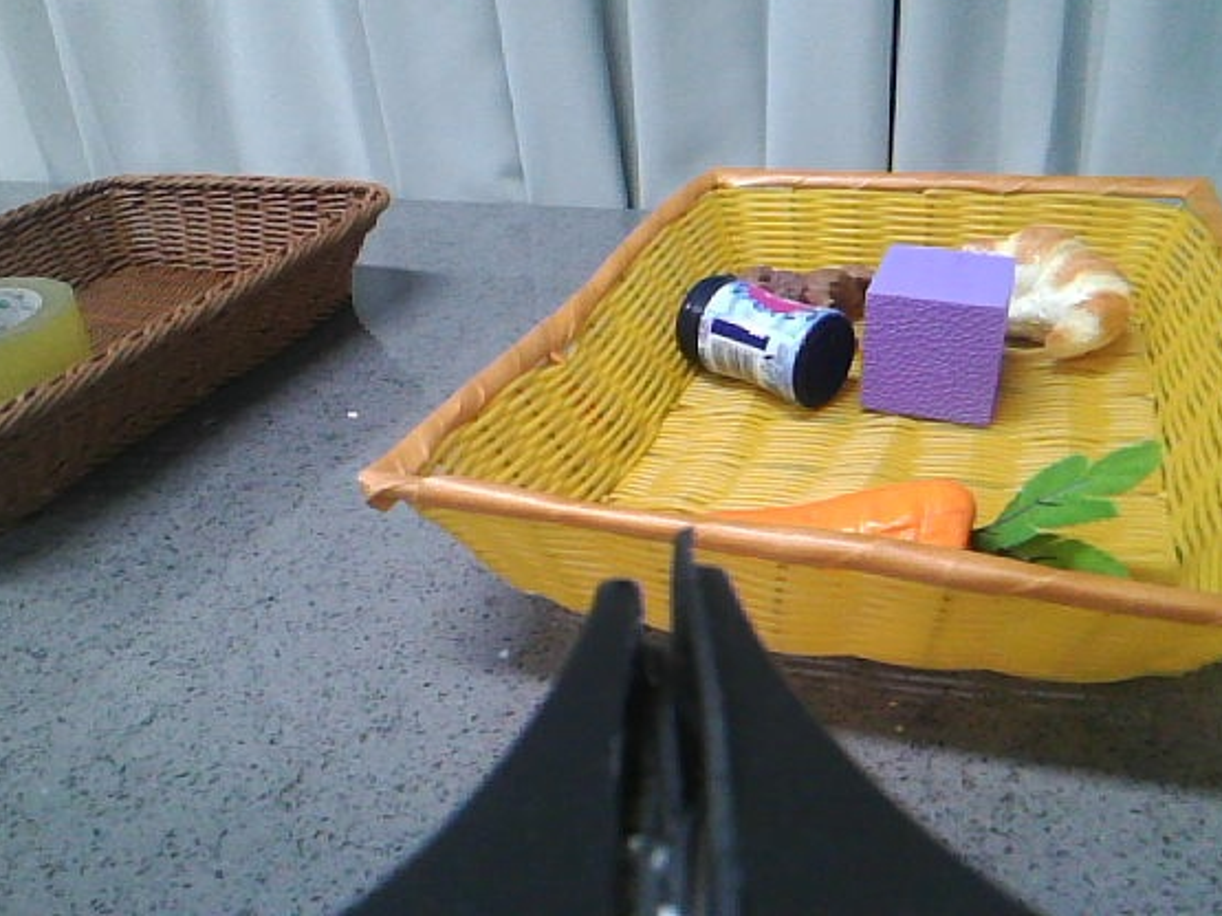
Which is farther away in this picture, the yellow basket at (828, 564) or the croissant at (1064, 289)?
the croissant
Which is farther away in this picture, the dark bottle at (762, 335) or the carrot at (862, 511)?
the dark bottle
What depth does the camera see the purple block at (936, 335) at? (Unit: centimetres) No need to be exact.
48 cm
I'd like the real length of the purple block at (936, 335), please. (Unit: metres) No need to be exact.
0.08 m
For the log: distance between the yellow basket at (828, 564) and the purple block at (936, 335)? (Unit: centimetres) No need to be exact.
20 cm
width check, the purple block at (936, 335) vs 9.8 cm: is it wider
no
